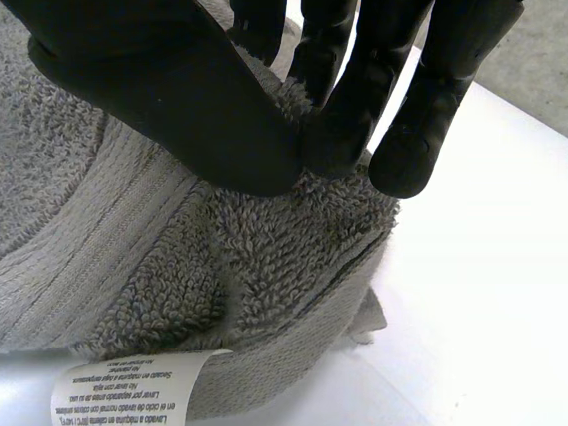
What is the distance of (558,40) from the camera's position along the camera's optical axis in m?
0.514

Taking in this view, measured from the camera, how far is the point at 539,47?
52.8cm

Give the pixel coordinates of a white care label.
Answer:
[125, 399]

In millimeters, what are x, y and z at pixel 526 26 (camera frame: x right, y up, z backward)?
(326, 251, -528)

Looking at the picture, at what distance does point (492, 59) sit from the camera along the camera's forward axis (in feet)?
1.855

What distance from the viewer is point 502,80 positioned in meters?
0.568

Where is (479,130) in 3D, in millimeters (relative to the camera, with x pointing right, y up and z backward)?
(250, 106, -505)

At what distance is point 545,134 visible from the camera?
540 millimetres

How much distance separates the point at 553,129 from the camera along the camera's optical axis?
0.553m

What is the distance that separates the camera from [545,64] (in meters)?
0.531

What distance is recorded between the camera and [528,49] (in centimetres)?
53.6
